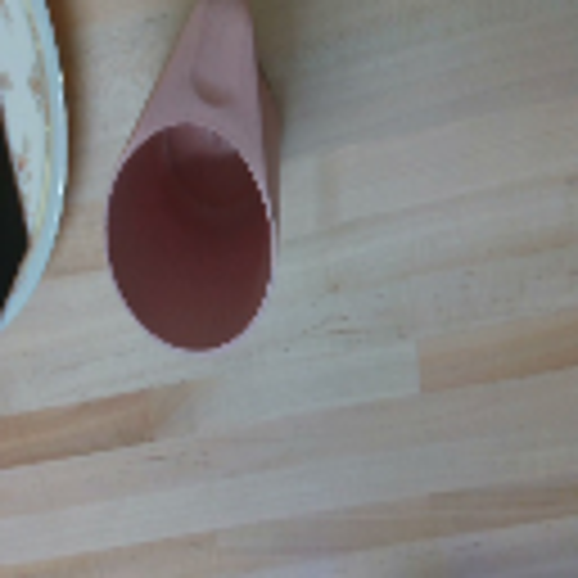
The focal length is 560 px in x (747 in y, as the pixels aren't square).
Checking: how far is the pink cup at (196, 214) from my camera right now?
10.9 inches
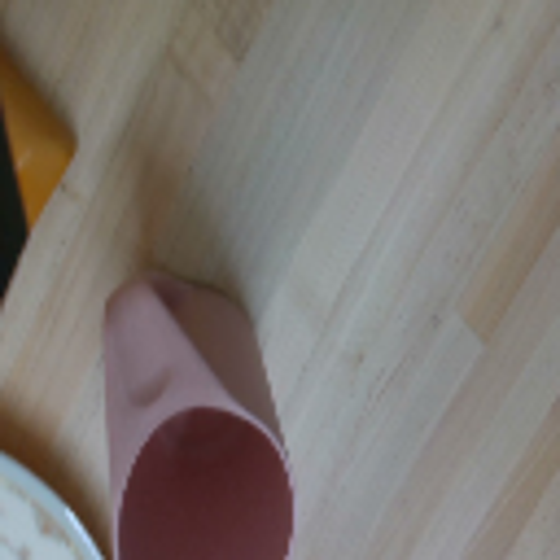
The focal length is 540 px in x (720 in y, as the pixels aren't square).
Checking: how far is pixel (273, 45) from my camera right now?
9.3 inches
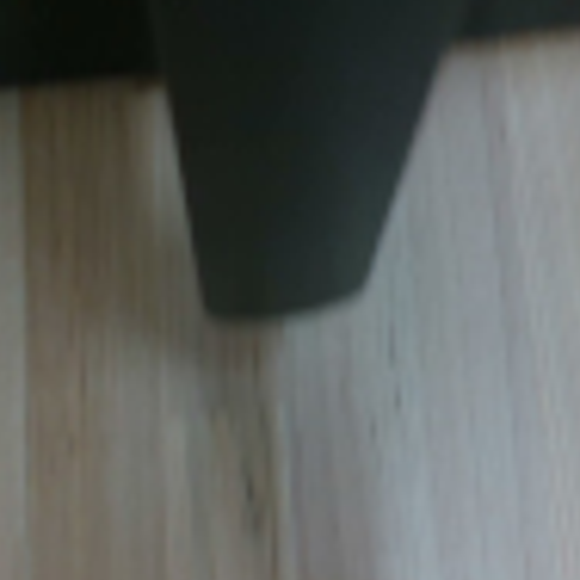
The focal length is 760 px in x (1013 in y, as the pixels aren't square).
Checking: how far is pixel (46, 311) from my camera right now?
8.6 inches
